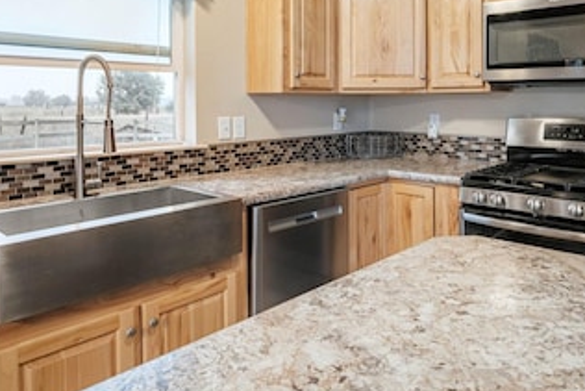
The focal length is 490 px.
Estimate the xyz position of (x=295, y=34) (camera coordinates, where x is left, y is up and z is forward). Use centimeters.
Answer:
(-2, 89, 260)

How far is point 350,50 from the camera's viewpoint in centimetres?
281

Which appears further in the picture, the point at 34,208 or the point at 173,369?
the point at 34,208

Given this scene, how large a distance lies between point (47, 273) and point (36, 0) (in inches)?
49.1

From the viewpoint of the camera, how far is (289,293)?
2.37 metres

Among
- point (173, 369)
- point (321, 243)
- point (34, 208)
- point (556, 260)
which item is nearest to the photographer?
point (173, 369)

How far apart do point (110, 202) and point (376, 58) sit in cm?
161

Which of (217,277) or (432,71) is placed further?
(432,71)

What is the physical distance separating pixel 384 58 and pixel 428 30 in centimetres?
31

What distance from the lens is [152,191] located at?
7.64 ft

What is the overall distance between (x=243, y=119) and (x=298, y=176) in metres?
0.52

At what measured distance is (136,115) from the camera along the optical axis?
8.29 feet

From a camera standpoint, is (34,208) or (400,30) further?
(400,30)

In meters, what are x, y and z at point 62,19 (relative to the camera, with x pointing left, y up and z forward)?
(1.01, 0.80, 2.22)

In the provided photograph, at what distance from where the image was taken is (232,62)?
2738 mm

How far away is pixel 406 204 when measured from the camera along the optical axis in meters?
2.70

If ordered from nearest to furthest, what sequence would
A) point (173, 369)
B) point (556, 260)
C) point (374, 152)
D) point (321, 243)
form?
point (173, 369) < point (556, 260) < point (321, 243) < point (374, 152)

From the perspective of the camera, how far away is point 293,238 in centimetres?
233

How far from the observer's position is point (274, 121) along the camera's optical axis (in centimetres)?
300

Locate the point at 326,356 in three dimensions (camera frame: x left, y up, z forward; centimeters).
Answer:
(-6, -23, 77)

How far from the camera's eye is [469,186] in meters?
2.35

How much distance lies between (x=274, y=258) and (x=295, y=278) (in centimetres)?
18

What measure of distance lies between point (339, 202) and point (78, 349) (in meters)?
1.28
